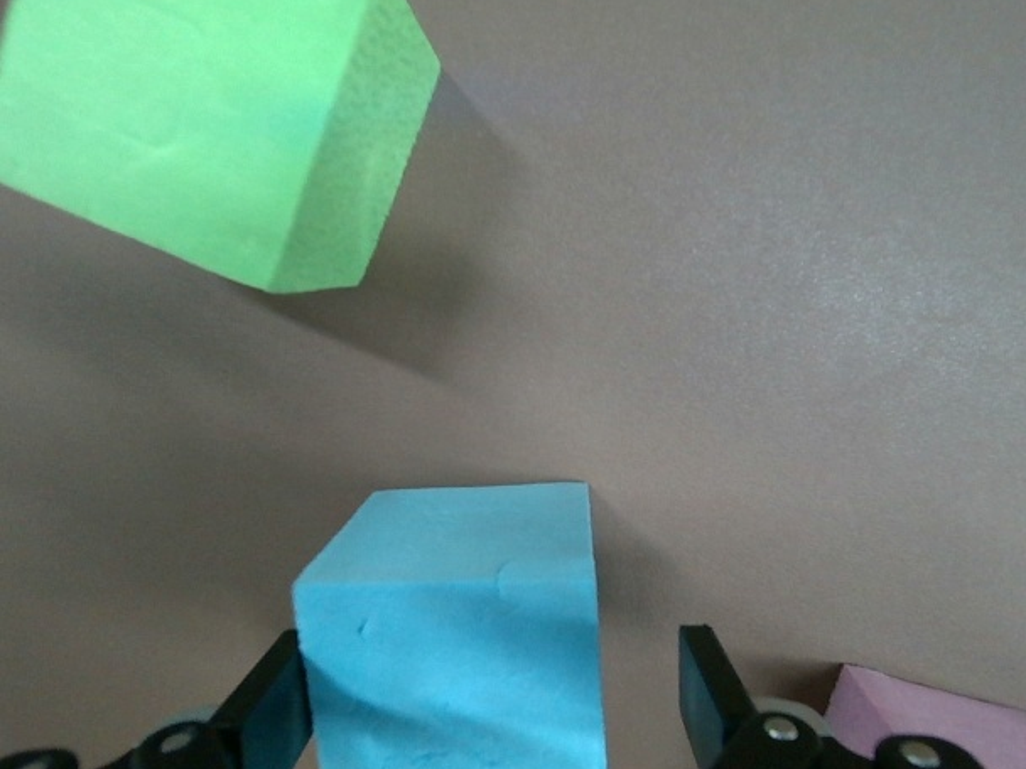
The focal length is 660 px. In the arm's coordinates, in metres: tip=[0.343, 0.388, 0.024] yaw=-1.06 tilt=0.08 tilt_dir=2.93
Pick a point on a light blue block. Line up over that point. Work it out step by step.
Light blue block: at (448, 623)
Going straight down, the gripper lands at: (501, 639)
Gap right in the picture: about -0.006 m
Gap up in the picture: about 0.024 m
Picture right, in the arm's axes = (cos(yaw), sin(yaw)) = (cos(-1.06), sin(-1.06)) = (0.489, -0.872)
Picture up, in the arm's axes = (-sin(yaw), cos(yaw)) = (0.872, 0.489)
Move = gap right * picture right + gap up * picture up = -0.006 * (0.489, -0.872) + 0.024 * (0.872, 0.489) = (0.018, 0.017) m
Goal = tip + move = (0.343, 0.388) + (0.018, 0.017) = (0.361, 0.405) m
Distance to move = sqrt(0.018^2 + 0.017^2) = 0.025 m
Lined up to begin with (within 0.02 m)? 0.025 >= 0.02, so no
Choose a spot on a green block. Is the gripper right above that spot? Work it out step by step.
Green block: at (233, 130)
Going straight down, the gripper lands at: (501, 639)
Gap right in the picture: about -0.042 m
Gap up in the picture: about 0.115 m
Picture right, in the arm's axes = (cos(yaw), sin(yaw)) = (cos(-1.06), sin(-1.06)) = (0.489, -0.872)
Picture up, in the arm's axes = (-sin(yaw), cos(yaw)) = (0.872, 0.489)
Move = gap right * picture right + gap up * picture up = -0.042 * (0.489, -0.872) + 0.115 * (0.872, 0.489) = (0.080, 0.093) m
Goal = tip + move = (0.343, 0.388) + (0.080, 0.093) = (0.423, 0.481) m
Distance to move = sqrt(0.080^2 + 0.093^2) = 0.123 m
Lined up (within 0.02 m)? 0.123 >= 0.02, so no
